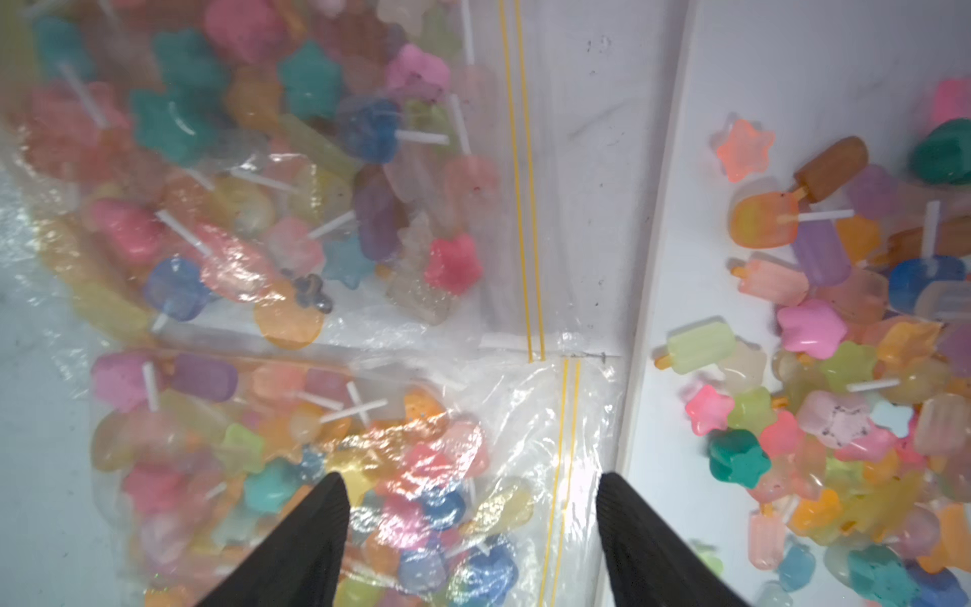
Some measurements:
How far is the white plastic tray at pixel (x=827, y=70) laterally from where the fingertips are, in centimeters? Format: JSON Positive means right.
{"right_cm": 14}
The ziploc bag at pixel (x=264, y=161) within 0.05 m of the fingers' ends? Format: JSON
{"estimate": false}
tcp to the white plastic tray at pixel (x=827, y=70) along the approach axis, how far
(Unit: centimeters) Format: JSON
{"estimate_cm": 10}
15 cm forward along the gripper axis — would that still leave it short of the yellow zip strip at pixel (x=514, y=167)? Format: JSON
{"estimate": false}
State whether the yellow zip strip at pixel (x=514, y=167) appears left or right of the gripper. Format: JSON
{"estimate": "right"}
